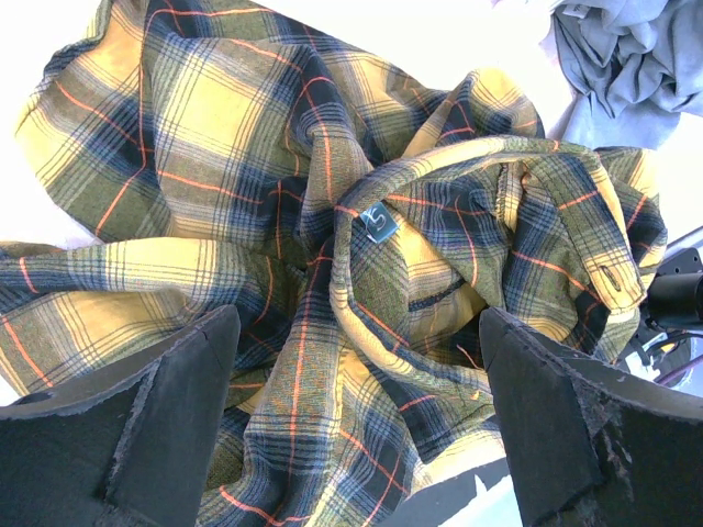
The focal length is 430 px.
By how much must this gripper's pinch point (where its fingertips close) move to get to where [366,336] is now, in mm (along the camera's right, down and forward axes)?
(3, 16, 58)

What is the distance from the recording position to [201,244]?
251mm

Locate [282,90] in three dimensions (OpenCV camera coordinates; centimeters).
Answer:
(-5.1, -11.9, 29.3)

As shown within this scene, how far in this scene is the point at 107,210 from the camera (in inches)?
11.45

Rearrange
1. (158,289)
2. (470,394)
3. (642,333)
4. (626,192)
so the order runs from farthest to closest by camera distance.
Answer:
1. (642,333)
2. (626,192)
3. (158,289)
4. (470,394)

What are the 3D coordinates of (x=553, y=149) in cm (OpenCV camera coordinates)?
(10.9, -6.3, 23.6)

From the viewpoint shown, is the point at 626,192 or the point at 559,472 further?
the point at 626,192

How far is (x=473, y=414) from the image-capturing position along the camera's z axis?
0.229m

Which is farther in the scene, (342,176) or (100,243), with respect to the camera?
(100,243)

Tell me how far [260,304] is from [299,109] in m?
0.122

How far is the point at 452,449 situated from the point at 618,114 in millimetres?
439

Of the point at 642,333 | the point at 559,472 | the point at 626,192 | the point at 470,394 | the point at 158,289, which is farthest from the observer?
the point at 642,333

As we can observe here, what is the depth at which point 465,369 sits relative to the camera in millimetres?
229

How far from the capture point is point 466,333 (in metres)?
0.342

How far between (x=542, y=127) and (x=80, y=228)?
0.372m

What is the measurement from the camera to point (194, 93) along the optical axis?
0.889 feet

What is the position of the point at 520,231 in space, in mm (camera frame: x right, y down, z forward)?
(107, -22, 280)

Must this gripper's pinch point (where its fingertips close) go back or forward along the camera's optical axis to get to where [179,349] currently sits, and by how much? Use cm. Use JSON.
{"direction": "back", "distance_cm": 4.6}

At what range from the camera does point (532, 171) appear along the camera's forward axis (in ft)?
0.890

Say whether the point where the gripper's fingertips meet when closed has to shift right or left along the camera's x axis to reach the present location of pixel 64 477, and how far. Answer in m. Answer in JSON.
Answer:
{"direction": "left", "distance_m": 0.045}

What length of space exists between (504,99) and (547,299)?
16.5 centimetres

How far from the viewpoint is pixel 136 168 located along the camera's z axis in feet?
1.005

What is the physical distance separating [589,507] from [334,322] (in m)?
0.164

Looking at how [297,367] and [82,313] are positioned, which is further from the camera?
[82,313]

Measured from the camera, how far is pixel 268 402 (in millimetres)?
213

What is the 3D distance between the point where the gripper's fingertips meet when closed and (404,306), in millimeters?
105
